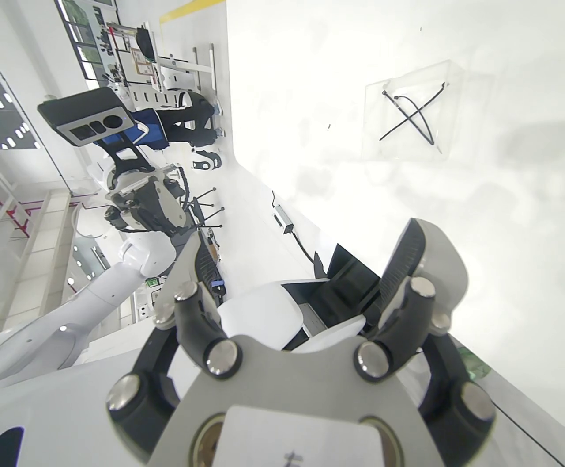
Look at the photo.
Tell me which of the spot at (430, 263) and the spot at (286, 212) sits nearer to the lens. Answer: The spot at (430, 263).
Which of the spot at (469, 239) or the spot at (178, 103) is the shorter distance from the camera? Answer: The spot at (469, 239).
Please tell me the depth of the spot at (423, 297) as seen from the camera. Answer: 3 inches.
